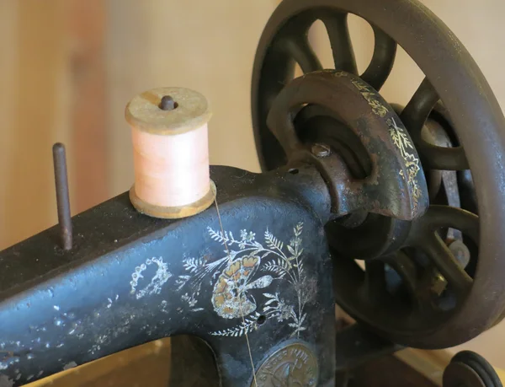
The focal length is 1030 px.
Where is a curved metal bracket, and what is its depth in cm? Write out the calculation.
Location: (373, 132)
Edges: (294, 80), (422, 213)
Apparent size = sqrt((422 - 294)^2 + (213 - 80)^2) = 185 px
Real size ≈ 7.1 cm
Depth = focal length * real size / apparent size = 1030 * 7.1 / 185 = 39.5 cm
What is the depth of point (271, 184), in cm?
39.8
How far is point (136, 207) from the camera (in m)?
0.378
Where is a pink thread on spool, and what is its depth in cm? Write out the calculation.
Location: (170, 152)
Edges: (167, 88), (173, 217)
Apparent size = sqrt((173 - 167)^2 + (217 - 88)^2) = 129 px
Real size ≈ 4.6 cm
Depth = focal length * real size / apparent size = 1030 * 4.6 / 129 = 36.7 cm
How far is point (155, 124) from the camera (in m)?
0.352
